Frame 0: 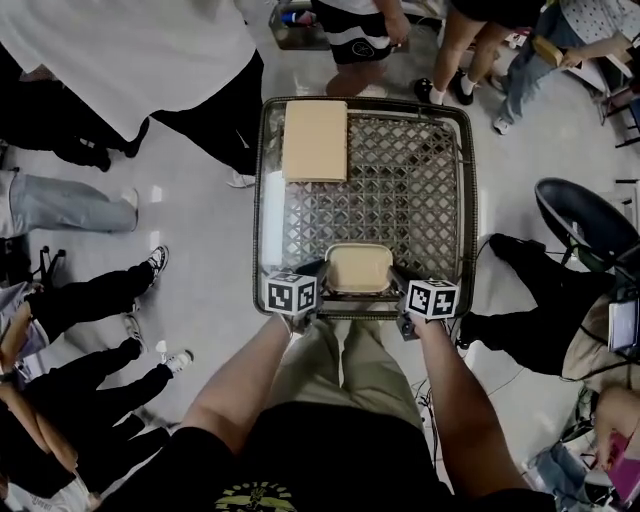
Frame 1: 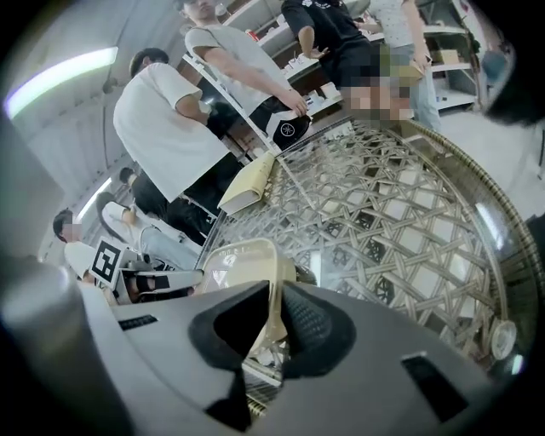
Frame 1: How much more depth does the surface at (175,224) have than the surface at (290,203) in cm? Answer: That's about 96.9 centimetres.
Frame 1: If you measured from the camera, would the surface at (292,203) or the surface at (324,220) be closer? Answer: The surface at (324,220) is the nearer one.
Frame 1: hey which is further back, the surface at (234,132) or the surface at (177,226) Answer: The surface at (234,132) is further.
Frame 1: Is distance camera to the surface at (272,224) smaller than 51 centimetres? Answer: yep
